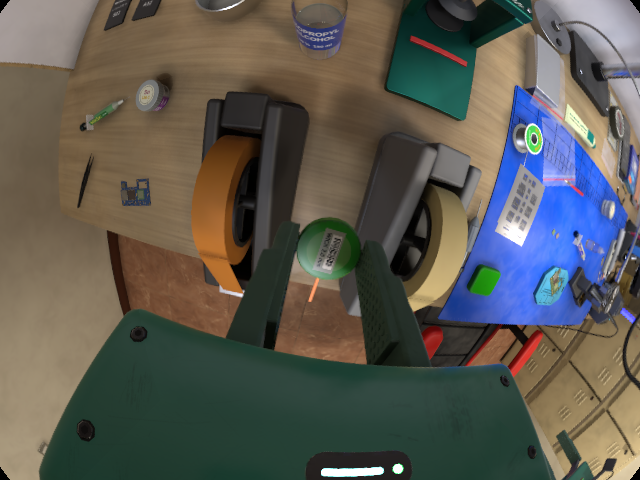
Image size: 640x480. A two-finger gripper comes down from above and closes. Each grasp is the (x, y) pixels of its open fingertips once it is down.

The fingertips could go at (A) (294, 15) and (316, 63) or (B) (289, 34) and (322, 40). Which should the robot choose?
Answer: A

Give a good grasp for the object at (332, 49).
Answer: [[288, 38], [349, 39]]

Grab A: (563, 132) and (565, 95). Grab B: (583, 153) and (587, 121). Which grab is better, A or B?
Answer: B

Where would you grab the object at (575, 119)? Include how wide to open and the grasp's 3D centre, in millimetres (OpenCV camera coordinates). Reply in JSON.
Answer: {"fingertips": [[578, 143], [580, 115]], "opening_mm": 60, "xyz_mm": [492, -209, 212]}

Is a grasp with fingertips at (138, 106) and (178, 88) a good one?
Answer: Yes

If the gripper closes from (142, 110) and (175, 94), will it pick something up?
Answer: Yes

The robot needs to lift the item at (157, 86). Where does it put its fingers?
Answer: [[150, 119], [165, 76]]

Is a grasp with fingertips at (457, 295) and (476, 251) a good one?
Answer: No

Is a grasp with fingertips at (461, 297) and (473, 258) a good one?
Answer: No

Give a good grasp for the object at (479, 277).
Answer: [[473, 295], [490, 259]]

